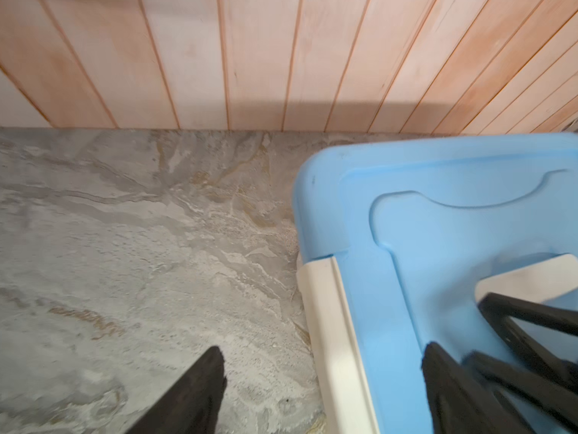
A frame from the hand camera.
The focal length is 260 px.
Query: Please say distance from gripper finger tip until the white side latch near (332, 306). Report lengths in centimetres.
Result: About 5 cm from the white side latch near (332, 306).
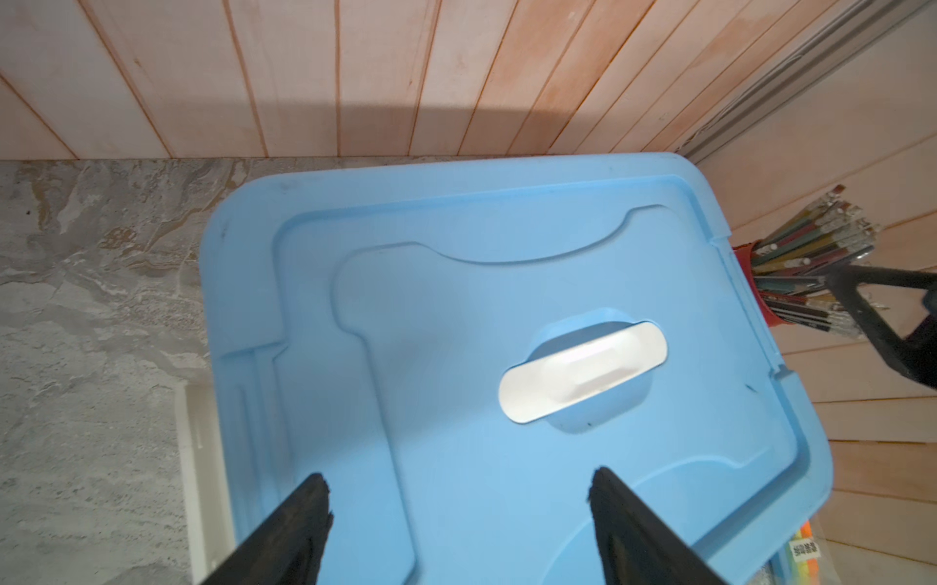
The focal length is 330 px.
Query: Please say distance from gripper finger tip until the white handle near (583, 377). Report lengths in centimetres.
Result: About 10 cm from the white handle near (583, 377).
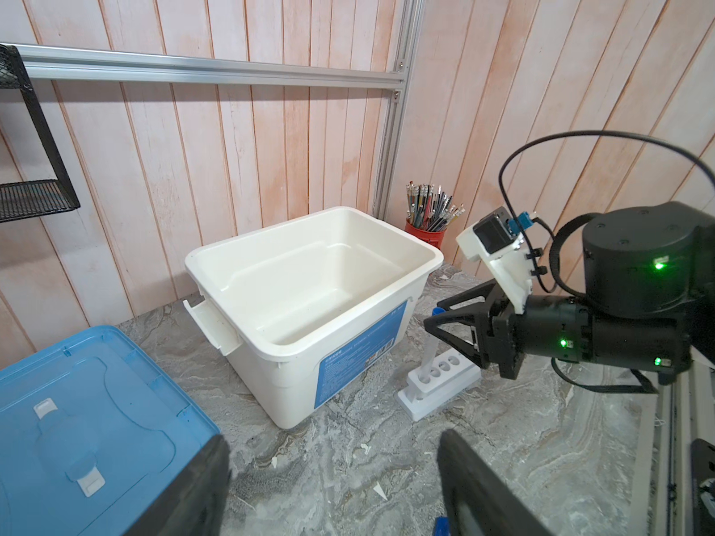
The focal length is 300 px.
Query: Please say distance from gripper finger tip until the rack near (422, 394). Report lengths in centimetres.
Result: About 36 cm from the rack near (422, 394).
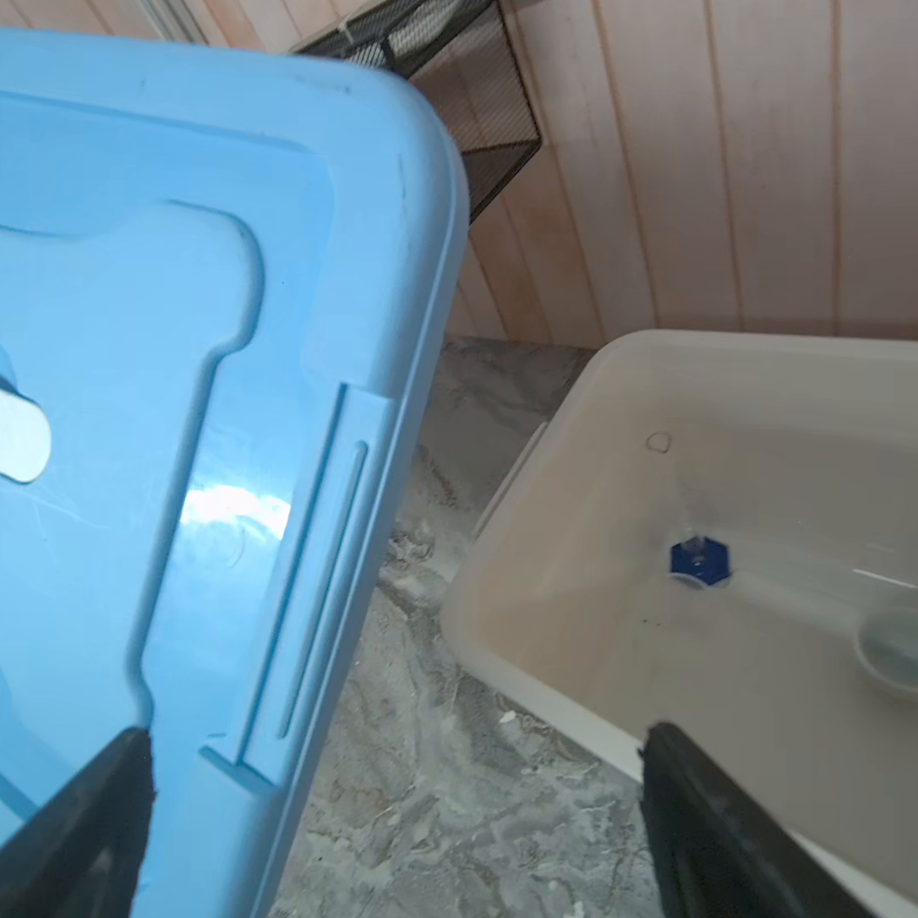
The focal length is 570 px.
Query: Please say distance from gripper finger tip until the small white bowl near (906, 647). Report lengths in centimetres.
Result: About 37 cm from the small white bowl near (906, 647).
